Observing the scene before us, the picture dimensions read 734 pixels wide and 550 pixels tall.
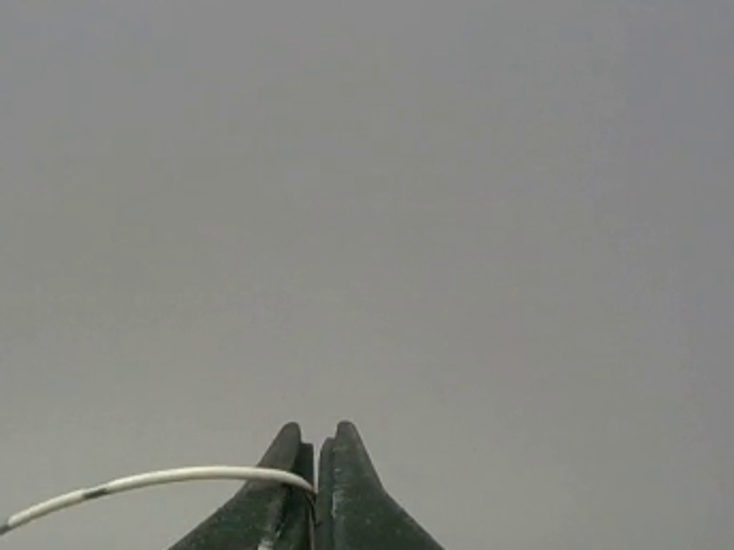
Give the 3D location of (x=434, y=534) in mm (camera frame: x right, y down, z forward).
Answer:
(49, 191, 604)

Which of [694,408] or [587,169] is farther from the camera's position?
[694,408]

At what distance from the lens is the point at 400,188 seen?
1.731ft

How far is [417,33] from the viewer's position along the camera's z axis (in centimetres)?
49.9

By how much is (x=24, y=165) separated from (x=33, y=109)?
0.036 metres

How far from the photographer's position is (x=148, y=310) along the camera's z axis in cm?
55.7

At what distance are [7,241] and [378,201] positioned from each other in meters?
0.244

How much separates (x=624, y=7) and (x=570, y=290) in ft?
0.569

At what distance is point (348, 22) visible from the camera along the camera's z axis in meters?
0.498

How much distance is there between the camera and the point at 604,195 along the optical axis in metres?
0.525

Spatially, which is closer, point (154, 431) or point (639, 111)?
point (639, 111)

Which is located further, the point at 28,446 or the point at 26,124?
the point at 28,446

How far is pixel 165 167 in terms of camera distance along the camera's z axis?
52.7 centimetres

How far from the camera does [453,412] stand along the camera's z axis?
0.574 meters

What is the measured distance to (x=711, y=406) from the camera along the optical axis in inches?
22.31

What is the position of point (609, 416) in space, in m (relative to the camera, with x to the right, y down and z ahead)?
(0.167, 0.098, 0.572)

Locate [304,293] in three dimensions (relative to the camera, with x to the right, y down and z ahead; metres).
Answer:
(-0.041, 0.012, 0.550)

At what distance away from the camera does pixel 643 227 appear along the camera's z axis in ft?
1.742

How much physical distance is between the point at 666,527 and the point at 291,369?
29.6 cm

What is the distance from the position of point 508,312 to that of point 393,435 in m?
0.119

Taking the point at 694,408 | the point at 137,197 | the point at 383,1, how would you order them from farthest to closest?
the point at 694,408 > the point at 137,197 > the point at 383,1

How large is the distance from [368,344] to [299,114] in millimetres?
156

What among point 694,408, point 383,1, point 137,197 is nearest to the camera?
point 383,1
